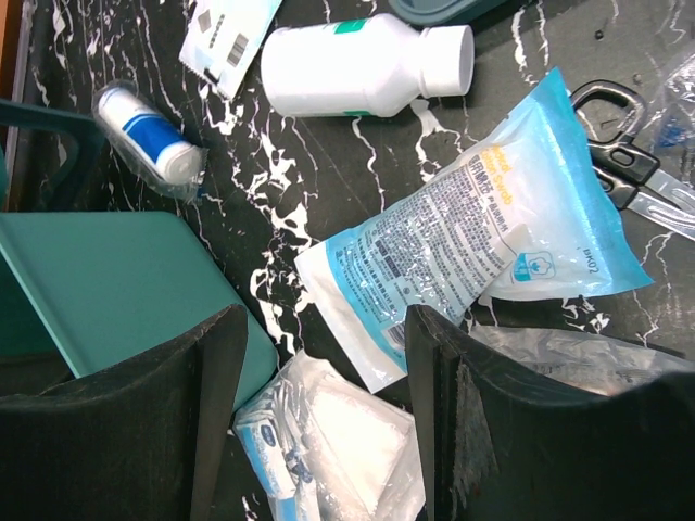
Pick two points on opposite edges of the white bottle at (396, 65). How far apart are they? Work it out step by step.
Physical size ≈ 10.3 cm
Edge pixels: (261, 65), (472, 65)
Size in pixels = 472 - 261 = 211 px
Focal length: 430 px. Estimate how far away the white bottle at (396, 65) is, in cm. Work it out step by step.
Distance from the camera = focal length · physical size / size in pixels = 430 · 10.3 / 211 = 21.0 cm
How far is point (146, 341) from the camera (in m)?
0.22
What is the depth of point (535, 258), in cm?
18.0
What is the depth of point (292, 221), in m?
0.27
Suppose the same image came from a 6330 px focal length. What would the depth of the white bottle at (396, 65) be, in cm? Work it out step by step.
Distance from the camera = focal length · physical size / size in pixels = 6330 · 10.3 / 211 = 309.0 cm
